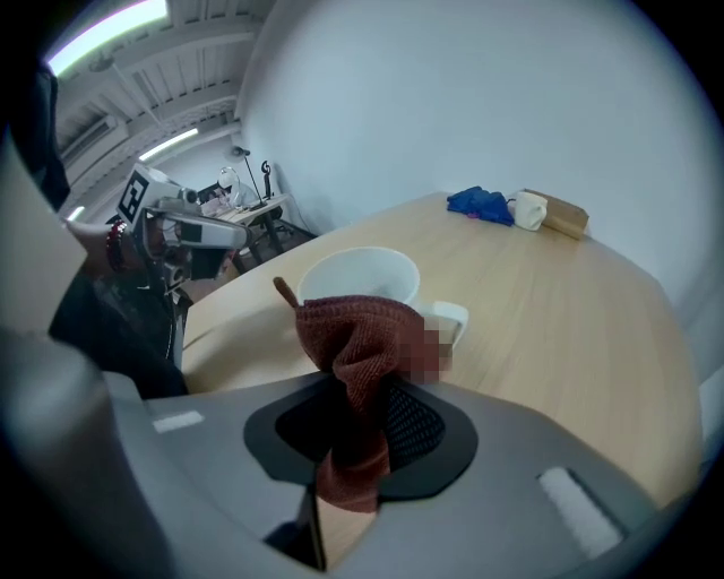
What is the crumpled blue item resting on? On the wooden table
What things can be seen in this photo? A reddish-brown cloth, white mugs, a crumpled blue item, a brown box, a wooden table, a second gripper and a desk with a lamp are in view.
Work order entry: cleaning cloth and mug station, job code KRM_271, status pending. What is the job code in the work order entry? The job code is KRM_271.
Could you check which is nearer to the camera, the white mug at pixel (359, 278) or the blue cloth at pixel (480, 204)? the white mug
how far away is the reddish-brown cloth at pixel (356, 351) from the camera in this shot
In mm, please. about 91 mm
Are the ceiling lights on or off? Switched on
